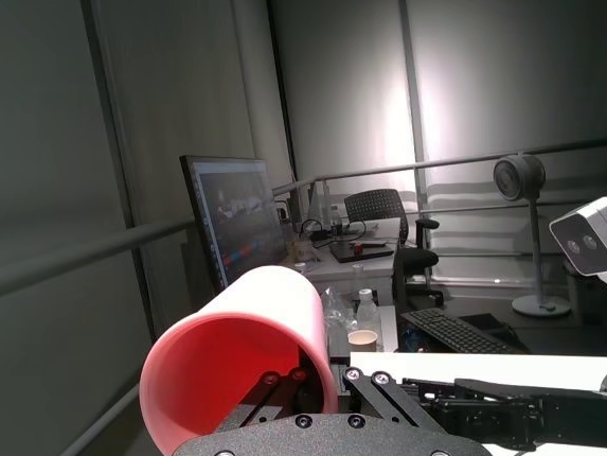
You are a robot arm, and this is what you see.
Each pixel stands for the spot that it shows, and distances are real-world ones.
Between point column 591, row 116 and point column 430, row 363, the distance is 266 centimetres.
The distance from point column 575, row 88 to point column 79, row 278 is 291 centimetres.
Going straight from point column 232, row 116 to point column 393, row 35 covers 139 centimetres.
